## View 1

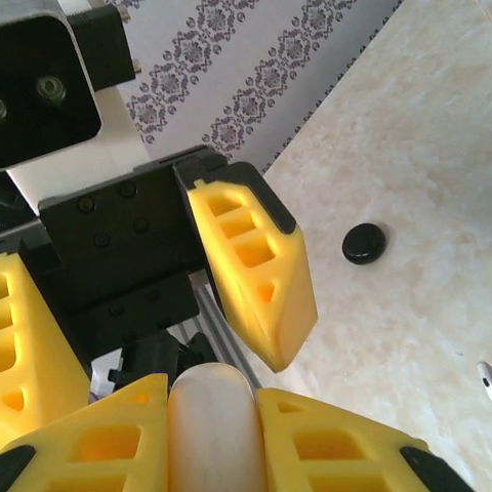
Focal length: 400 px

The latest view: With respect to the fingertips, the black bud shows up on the right side of the frame.
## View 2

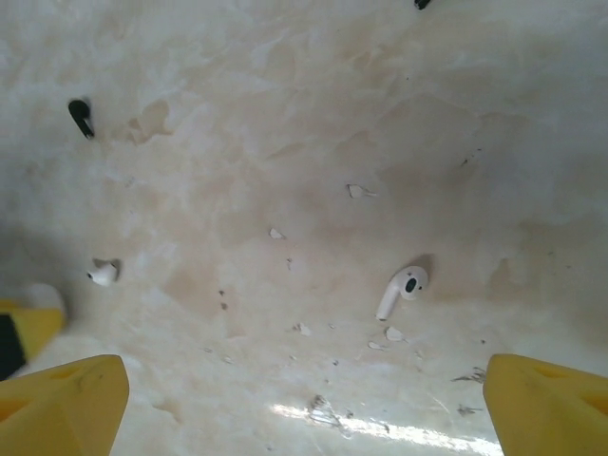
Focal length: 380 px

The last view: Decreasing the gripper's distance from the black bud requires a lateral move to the left.
